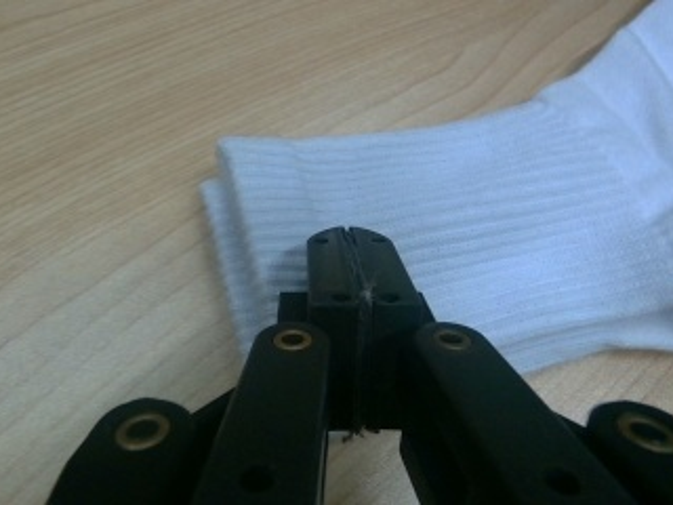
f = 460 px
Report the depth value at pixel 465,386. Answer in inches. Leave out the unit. 2.5
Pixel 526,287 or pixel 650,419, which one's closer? pixel 650,419
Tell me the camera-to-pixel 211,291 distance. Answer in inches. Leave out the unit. 4.6
